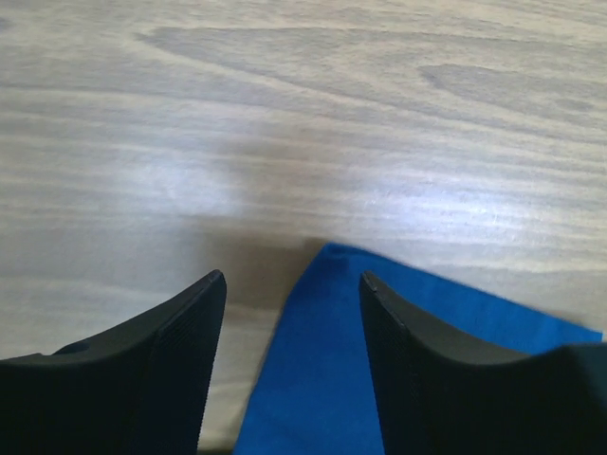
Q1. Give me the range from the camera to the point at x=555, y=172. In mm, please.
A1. Its depth is about 182 mm.

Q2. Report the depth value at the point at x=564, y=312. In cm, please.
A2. Its depth is about 19.3 cm.

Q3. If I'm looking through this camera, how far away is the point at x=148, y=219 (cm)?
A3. Estimated at 16.3 cm.

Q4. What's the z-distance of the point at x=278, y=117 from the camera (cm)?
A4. The depth is 16.3 cm.

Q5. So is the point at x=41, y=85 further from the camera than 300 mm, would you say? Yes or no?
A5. No.

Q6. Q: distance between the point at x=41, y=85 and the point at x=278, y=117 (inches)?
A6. ~3.8 in

